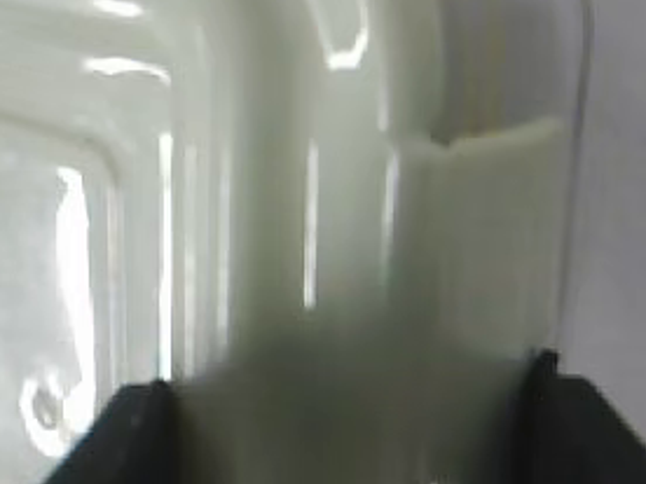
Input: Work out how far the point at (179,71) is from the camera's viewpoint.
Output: About 10.1cm.
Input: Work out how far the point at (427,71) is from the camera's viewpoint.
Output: About 9.1cm.
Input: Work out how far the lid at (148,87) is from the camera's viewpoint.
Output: About 10.5cm.
